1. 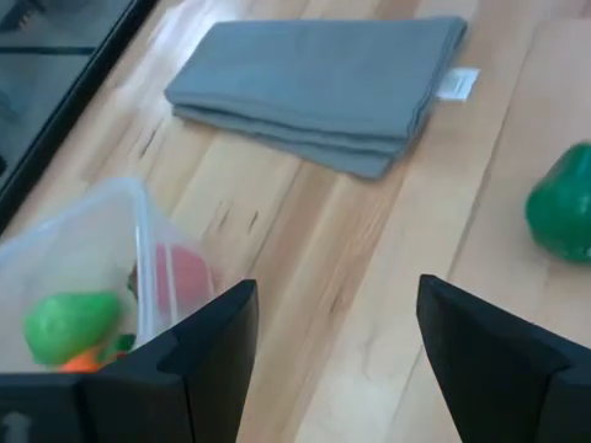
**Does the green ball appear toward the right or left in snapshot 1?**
left

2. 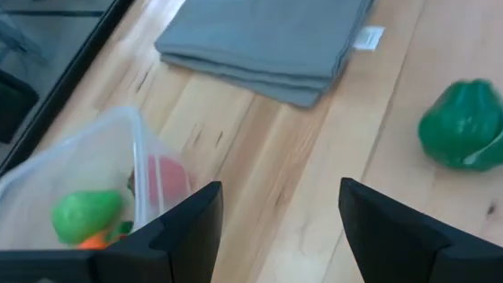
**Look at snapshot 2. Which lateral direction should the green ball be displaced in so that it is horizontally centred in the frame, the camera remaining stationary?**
right

